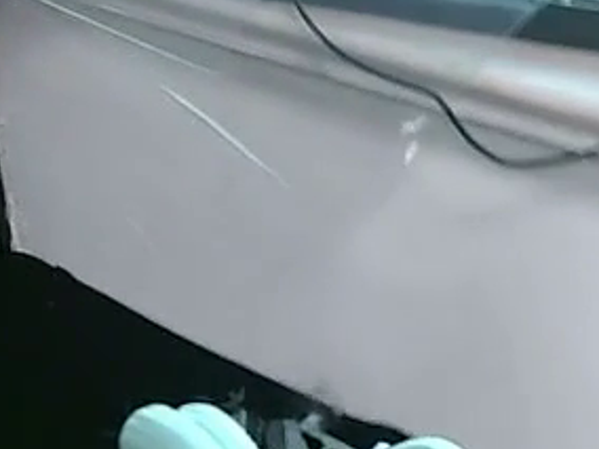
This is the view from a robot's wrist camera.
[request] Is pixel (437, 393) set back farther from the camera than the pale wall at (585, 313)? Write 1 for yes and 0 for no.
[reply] 1
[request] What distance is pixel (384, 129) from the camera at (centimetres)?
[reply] 48.6
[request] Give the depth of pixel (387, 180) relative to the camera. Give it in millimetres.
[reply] 500
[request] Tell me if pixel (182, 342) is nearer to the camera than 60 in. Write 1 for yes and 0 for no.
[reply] 1
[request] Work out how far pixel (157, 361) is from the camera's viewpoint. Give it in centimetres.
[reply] 65.4
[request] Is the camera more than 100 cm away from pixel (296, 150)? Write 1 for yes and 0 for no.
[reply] 0
